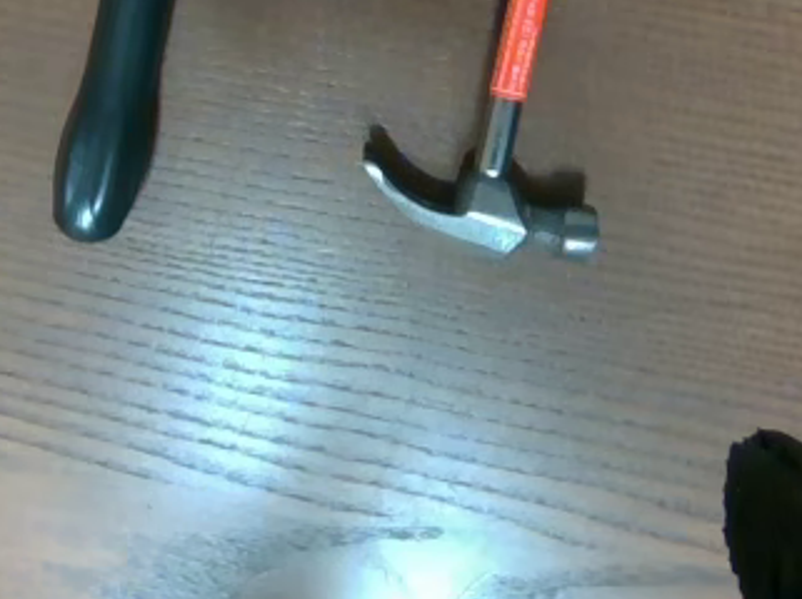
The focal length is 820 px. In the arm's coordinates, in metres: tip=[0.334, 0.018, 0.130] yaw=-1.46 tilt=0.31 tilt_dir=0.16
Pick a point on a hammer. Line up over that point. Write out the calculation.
Hammer: pixel (485, 215)
Going straight down, the gripper lands at: (338, 226)
Error right in the image ≈ 0.040 m
Error up in the image ≈ 0.007 m
Image right, in the arm's axes = (cos(yaw), sin(yaw)) = (cos(-1.46), sin(-1.46)) = (0.111, -0.994)
Image up, in the arm's axes = (-sin(yaw), cos(yaw)) = (0.994, 0.111)
Move = error right × image right + error up × image up = 0.040 × (0.111, -0.994) + 0.007 × (0.994, 0.111) = (0.011, -0.039) m
Target = tip + move = (0.334, 0.018) + (0.011, -0.039) = (0.345, -0.021) m
Distance to move = √(0.011² + (-0.039)²) = 0.041 m
Already lined up (within 0.02 m)? 0.041 ≥ 0.02, so no
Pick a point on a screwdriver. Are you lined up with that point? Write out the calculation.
Screwdriver: pixel (108, 136)
Going straight down, the gripper lands at: (338, 226)
Error right in the image ≈ -0.061 m
Error up in the image ≈ 0.027 m
Image right, in the arm's axes = (cos(yaw), sin(yaw)) = (cos(-1.46), sin(-1.46)) = (0.111, -0.994)
Image up, in the arm's axes = (-sin(yaw), cos(yaw)) = (0.994, 0.111)
Move = error right × image right + error up × image up = -0.061 × (0.111, -0.994) + 0.027 × (0.994, 0.111) = (0.020, 0.064) m
Target = tip + move = (0.334, 0.018) + (0.020, 0.064) = (0.354, 0.082) m
Distance to move = √(0.020² + 0.064²) = 0.067 m
Lined up (within 0.02 m)? 0.067 ≥ 0.02, so no
